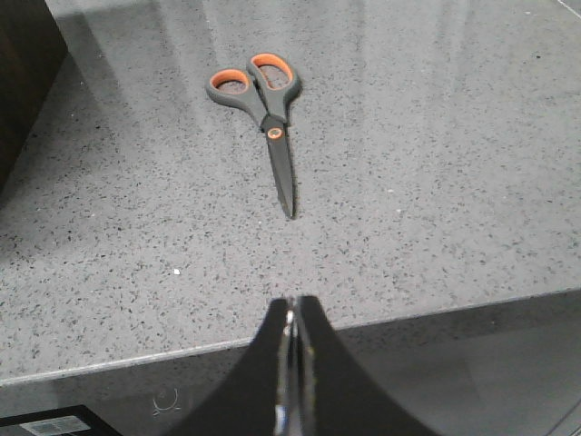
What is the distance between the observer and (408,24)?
444 mm

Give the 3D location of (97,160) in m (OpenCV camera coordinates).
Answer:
(-0.153, -0.037, 0.348)

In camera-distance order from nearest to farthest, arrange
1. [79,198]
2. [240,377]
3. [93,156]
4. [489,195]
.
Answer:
[240,377] < [489,195] < [79,198] < [93,156]

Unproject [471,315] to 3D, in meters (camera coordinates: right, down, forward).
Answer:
(0.095, 0.057, 0.239)

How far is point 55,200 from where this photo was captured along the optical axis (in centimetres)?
32.1

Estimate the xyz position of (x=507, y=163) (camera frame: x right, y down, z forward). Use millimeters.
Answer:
(143, -30, 300)

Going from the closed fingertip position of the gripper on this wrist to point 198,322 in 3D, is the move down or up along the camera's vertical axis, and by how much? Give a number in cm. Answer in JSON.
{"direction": "down", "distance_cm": 3.0}

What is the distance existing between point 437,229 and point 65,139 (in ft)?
0.99

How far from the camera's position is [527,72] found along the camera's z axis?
367 millimetres

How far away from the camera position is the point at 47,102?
410 mm

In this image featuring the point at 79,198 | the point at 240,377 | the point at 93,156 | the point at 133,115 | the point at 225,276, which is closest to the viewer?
the point at 240,377

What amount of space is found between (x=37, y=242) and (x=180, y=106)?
0.16 m

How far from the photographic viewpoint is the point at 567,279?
23.7 cm

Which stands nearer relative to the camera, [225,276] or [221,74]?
[225,276]

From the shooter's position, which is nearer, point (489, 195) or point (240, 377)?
point (240, 377)

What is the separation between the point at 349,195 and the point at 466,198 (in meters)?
0.07

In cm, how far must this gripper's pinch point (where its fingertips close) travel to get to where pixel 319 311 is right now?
1.8

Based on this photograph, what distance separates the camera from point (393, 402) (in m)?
0.07

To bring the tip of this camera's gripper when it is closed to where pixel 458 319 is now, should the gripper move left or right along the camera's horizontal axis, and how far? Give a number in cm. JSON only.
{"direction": "right", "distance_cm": 8.8}

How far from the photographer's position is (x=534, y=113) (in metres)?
0.33

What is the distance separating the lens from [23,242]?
0.975 ft

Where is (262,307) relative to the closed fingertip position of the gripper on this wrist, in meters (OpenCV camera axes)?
(-0.018, 0.023, 0.128)

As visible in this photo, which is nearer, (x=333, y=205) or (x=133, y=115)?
(x=333, y=205)

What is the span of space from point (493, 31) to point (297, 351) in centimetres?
41.8

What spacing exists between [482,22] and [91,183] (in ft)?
1.25

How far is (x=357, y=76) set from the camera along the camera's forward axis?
15.37 inches

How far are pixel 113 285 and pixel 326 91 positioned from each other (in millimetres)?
229
